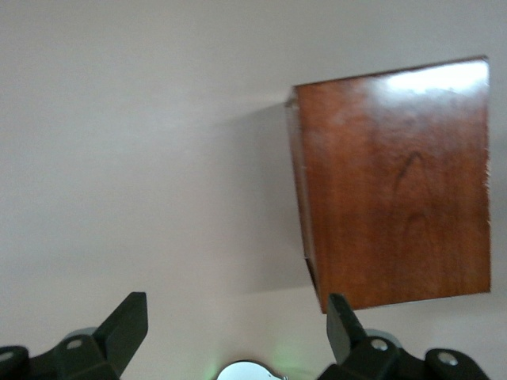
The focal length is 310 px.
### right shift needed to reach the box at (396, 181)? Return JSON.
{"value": true}

